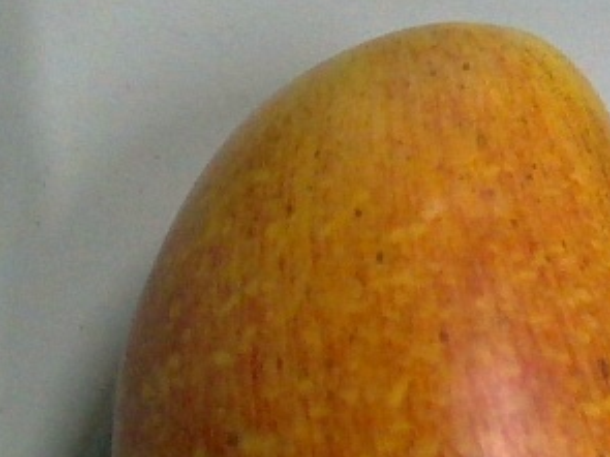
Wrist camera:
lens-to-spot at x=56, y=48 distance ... 5 inches
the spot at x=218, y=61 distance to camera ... 5 inches
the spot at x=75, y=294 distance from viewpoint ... 4 inches
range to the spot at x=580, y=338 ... 2 inches
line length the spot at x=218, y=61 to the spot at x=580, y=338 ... 3 inches
